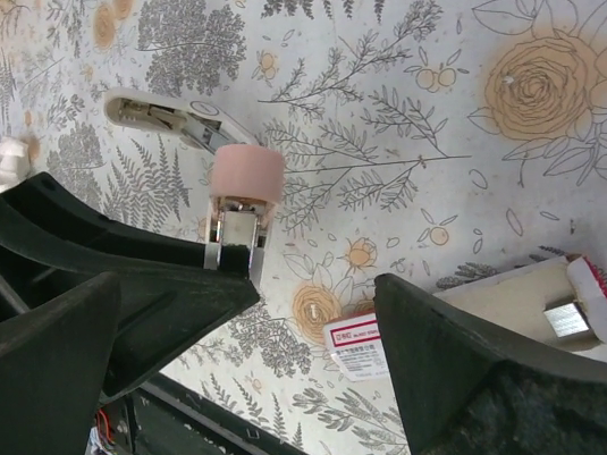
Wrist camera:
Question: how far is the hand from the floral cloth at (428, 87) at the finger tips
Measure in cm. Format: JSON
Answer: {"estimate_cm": 13.9}

